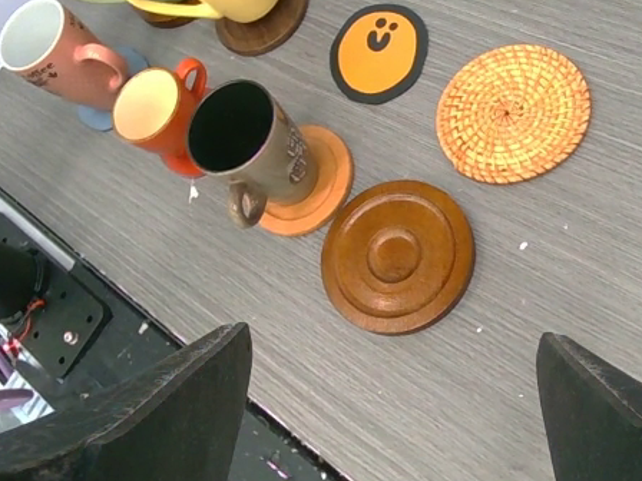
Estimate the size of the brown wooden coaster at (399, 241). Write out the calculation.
Actual span ≈ 10.8 cm
Opposite edges: (397, 181), (397, 334)
Span in the image = 334 - 181 = 153 px
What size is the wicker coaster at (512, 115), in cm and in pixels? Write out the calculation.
Actual span ≈ 10.5 cm
Opposite edges: (443, 148), (582, 78)
Span in the image = √((582 - 443)² + (148 - 78)²) = 156 px
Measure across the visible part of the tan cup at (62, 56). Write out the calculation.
Actual span ≈ 6.2 cm
Opposite edges: (44, 89), (82, 23)
Span in the image = √((82 - 44)² + (89 - 23)²) = 76 px
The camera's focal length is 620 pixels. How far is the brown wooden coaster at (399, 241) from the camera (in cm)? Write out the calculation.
Distance = focal length · actual span / span in the image = 620 · 10.8 / 153 = 43.8 cm
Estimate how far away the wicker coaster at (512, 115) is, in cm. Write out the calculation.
Distance = focal length · actual span / span in the image = 620 · 10.5 / 156 = 41.7 cm
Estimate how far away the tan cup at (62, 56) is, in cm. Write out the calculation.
Distance = focal length · actual span / span in the image = 620 · 6.2 / 76 = 50.6 cm
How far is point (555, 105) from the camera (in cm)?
41.9
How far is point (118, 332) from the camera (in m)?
0.497
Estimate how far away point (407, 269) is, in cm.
42.0
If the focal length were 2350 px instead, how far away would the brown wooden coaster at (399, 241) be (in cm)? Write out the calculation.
Distance = focal length · actual span / span in the image = 2350 · 10.8 / 153 = 165.9 cm
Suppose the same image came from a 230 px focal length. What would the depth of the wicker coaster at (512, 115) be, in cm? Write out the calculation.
Distance = focal length · actual span / span in the image = 230 · 10.5 / 156 = 15.5 cm
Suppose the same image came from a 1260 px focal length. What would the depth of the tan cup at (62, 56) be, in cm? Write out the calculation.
Distance = focal length · actual span / span in the image = 1260 · 6.2 / 76 = 102.8 cm
